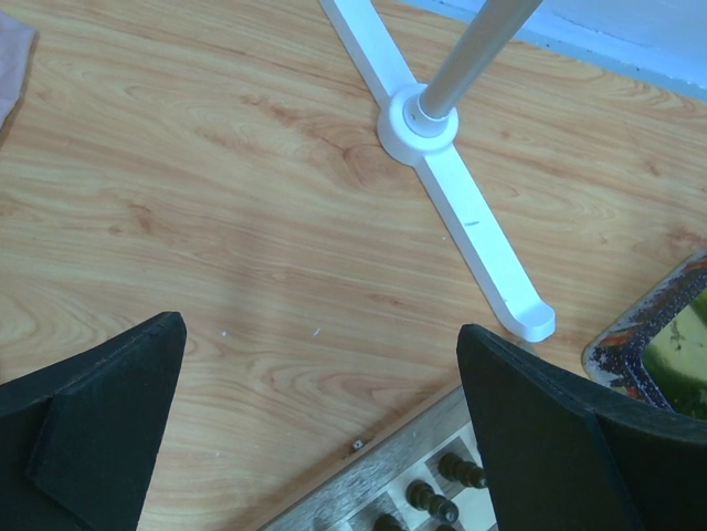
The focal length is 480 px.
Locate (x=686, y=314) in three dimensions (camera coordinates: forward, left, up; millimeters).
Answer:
(422, -283, -42)

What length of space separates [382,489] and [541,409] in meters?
0.24

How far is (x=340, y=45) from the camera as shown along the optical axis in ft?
1.28

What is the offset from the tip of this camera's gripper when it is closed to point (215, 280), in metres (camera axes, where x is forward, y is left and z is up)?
(0.177, 0.085, 0.010)

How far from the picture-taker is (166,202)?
0.33 meters

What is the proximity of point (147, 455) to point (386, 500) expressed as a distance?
222 millimetres

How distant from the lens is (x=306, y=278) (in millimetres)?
343

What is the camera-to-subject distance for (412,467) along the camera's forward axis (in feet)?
1.02

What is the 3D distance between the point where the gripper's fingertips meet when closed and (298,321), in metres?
0.19

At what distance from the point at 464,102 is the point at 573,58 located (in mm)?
130

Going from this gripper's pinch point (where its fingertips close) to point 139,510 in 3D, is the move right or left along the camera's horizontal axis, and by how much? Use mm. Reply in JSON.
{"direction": "left", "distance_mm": 42}

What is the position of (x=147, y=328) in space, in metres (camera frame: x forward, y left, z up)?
(0.124, 0.056, -0.017)

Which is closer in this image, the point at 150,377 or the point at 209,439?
the point at 150,377

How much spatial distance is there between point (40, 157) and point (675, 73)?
1.853 ft

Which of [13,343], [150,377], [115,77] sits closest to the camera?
[150,377]

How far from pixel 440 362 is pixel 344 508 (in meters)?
0.12

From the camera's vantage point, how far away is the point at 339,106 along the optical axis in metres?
0.38

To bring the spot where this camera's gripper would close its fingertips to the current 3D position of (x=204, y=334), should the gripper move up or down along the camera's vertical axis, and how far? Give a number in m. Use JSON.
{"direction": "down", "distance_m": 0.027}

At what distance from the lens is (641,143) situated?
454 millimetres

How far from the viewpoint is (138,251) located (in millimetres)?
315

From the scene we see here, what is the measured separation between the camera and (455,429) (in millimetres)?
324

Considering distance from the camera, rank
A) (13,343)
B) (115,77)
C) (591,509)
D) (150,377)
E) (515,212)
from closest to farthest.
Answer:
(591,509)
(150,377)
(13,343)
(115,77)
(515,212)

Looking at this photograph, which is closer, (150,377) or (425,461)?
(150,377)

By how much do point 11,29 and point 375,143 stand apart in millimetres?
273

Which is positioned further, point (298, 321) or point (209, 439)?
point (298, 321)

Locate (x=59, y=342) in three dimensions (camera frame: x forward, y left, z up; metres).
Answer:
(0.291, 0.189, -0.049)

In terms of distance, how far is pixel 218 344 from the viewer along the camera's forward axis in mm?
318
